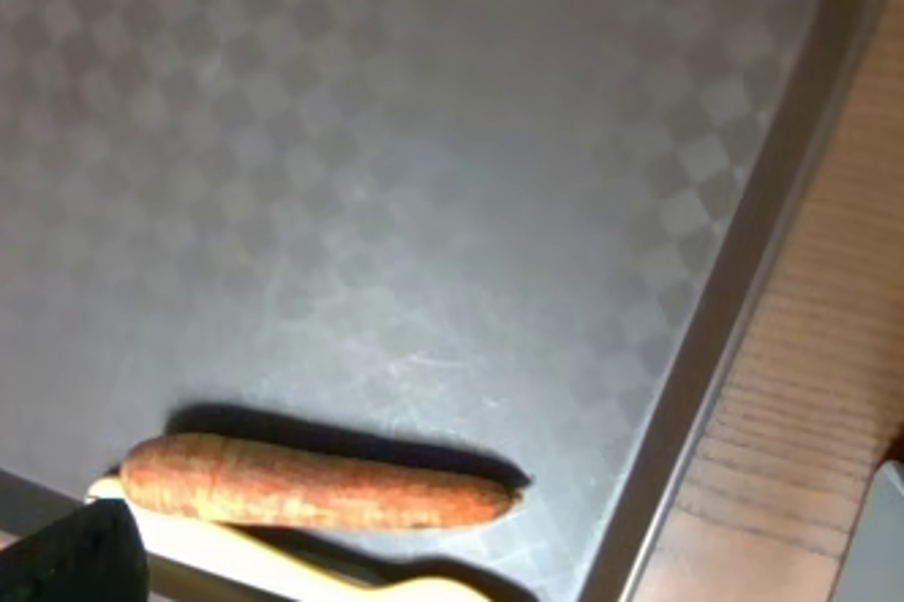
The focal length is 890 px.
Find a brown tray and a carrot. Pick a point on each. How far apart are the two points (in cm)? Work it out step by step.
Brown tray: at (270, 91), depth ≈ 27.3 cm
Carrot: at (202, 475), depth ≈ 27.5 cm
Offset in the image plane ≈ 12.2 cm
Depth offset = 27.5 - 27.3 = 0.2 cm
Straight-line distance = sqrt(offset in the image plane^2 + depth offset^2) = sqrt(12.2^2 + 0.2^2) = 12.2 cm
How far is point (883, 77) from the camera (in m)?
0.25
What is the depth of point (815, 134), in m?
0.26
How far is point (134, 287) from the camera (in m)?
0.29
